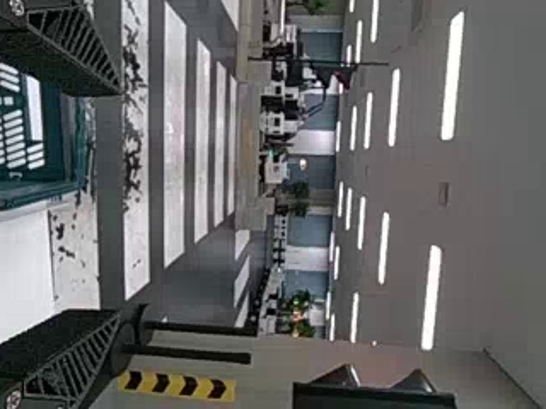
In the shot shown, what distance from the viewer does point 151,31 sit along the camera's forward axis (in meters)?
2.710

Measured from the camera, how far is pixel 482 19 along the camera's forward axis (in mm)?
3347

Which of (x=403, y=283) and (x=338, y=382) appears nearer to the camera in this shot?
(x=338, y=382)

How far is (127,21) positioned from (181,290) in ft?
8.329

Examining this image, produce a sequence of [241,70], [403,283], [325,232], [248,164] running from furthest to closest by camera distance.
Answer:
[325,232]
[248,164]
[241,70]
[403,283]

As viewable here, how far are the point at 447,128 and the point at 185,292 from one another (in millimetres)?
3269

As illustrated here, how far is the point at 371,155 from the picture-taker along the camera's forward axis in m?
8.092

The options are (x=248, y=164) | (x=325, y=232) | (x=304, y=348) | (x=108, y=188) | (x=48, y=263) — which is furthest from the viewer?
(x=325, y=232)

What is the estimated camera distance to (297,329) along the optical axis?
11.175 meters

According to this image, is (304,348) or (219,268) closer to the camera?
(304,348)

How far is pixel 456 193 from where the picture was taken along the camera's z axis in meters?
3.685

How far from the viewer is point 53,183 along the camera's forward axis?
0.402 meters

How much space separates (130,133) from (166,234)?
42.44 inches

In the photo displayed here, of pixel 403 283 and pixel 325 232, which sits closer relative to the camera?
pixel 403 283

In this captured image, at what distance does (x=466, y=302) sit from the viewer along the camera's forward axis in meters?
3.359

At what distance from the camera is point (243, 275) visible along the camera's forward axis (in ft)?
26.519

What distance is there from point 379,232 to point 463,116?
3.534 meters

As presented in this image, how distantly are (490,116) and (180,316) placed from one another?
3.385m

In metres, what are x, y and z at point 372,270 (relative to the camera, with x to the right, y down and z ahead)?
(1.914, 1.267, 7.204)

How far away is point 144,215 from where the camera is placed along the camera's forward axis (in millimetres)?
2760

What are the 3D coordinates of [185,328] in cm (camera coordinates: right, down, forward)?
(-66.9, 94.2, 278.8)

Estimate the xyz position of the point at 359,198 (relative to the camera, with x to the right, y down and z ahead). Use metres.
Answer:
(2.121, -0.149, 9.250)

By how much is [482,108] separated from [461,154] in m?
0.503
